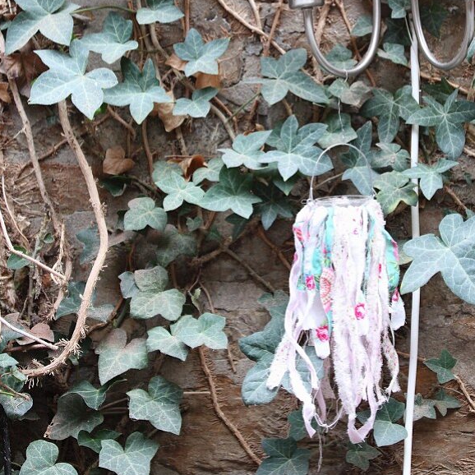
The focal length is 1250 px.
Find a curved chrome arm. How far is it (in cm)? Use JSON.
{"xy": [374, 30], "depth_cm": 148.8}
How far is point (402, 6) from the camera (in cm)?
151.1
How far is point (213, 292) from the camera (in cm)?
152.5
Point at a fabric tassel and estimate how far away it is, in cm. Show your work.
Location: (341, 312)
Opposite edges: (346, 196), (350, 439)
Size in pixels = √((350 - 346)² + (439 - 196)²) = 243 px
True size ≈ 26.1 cm
Distance from the camera = focal length · true size / size in pixels = 1250 · 26.1 / 243 = 134.3 cm
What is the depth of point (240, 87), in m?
1.550
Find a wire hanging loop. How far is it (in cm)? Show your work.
Location: (350, 148)
Opposite edges: (312, 169), (371, 168)
Size in pixels = √((371 - 312)² + (169 - 168)²) = 59 px
True size ≈ 6.7 cm
Distance from the camera = focal length · true size / size in pixels = 1250 · 6.7 / 59 = 141.9 cm
